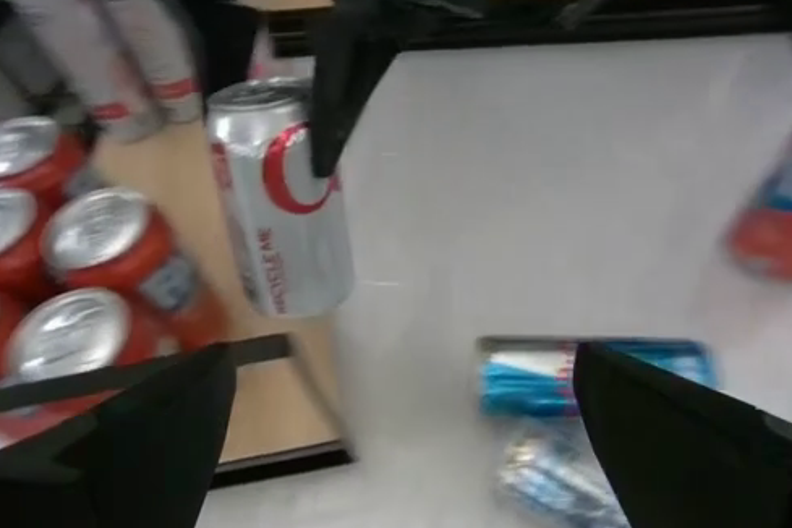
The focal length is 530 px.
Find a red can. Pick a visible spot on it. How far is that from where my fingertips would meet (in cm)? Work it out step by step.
Where the fingertips would meet: at (399, 364), depth ≈ 11.0 cm
Red can: at (110, 240), depth ≈ 26.8 cm
Ahead = object depth - fingertip depth = 26.8 - 11.0 = 15.8 cm
Right of the fingertips ≈ -13.4 cm
Down from the fingertips ≈ -3.6 cm
Straight-line distance = √(ahead² + right² + down²) = √(15.8² + (-13.4)² + (-3.6)²) = 21.0 cm
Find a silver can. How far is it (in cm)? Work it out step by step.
Location: (284, 204)
Opposite edges: (254, 81), (310, 314)
Size in pixels = √((310 - 254)² + (314 - 81)²) = 240 px
Physical size ≈ 12.4 cm
Depth = focal length × physical size / size in pixels = 530 × 12.4 / 240 = 27.4 cm
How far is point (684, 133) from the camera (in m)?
0.467
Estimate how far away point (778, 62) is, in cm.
49.8
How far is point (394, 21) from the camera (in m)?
0.205
